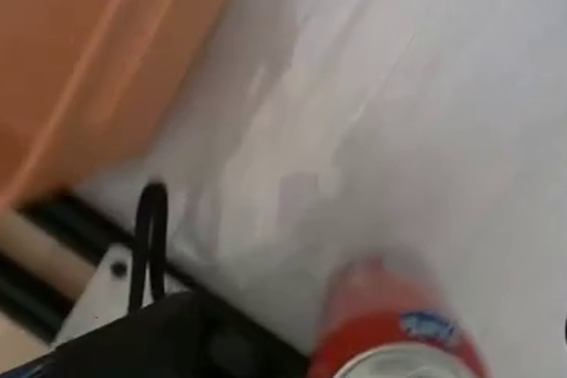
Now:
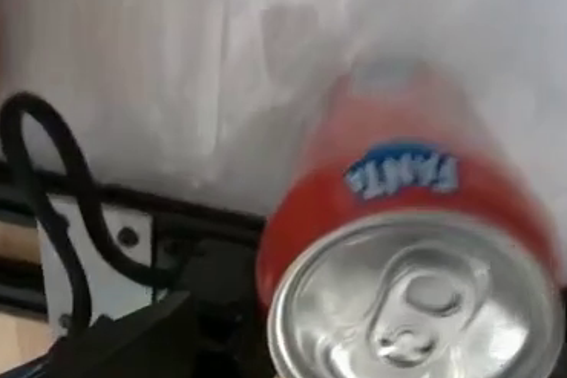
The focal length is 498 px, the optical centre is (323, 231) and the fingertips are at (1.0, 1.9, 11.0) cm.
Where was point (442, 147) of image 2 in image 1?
[449, 322]
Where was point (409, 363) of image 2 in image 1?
out of view
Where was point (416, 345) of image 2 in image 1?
out of view
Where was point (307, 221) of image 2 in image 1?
[371, 335]
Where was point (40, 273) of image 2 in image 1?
[72, 300]
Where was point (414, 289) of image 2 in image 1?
out of view
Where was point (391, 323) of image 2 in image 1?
out of view
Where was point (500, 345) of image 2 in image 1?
out of view
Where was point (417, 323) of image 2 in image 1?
out of view
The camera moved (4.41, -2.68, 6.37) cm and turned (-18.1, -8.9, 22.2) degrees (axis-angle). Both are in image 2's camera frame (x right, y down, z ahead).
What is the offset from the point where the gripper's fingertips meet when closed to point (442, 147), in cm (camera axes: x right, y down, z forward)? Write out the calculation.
Match in image 1: (449, 322)
Lens distortion: small
Corrected for the turn = (449, 322) rotated by (18.1, 8.9, -22.2) degrees = (531, 94)
Shift in x = 531 − 442 = 89 px
Pixels from centre = 531 − 323 = 208 px
Depth = (focal length × move right − pixels from centre × move ahead) ÷ shift = (498 × 4.41 − 208 × 6.37) ÷ 89 = (2196.18 − 1324.96) ÷ 89 = 871.22 ÷ 89 = 9.8 cm
Right of the camera = (x − centre x) × depth ÷ focal length = (442 − 323) × 9.8 ÷ 498 = 2.3 cm
Down from the camera = (y − centre y) × depth ÷ focal length = (147 − 231) × 9.8 ÷ 498 = -1.7 cm
Offset = (right, down, depth) − fingertips = (2.3, -1.7, 9.8) − (1.0, 1.9, 11.0) = (1.3, -3.6, -1.2) cm
Is that point where the fingertips would close? no
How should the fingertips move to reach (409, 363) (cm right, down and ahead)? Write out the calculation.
Match in image 1: out of view, so can't triangulate
Depth by eye ≈ 9.6 cm
Right of the camera = (x − centre x) × depth ÷ focal length = (409 − 323) × 9.6 ÷ 498 = 1.7 cm
Down from the camera = (y − centre y) × depth ÷ focal length = (363 − 231) × 9.6 ÷ 498 = 2.5 cm
Offset = (right, down, depth) − fingertips = (1.7, 2.5, 9.6) − (1.0, 1.9, 11.0) = (0.7, 0.6, -1.4) cm
Is that point where the fingertips would close? yes
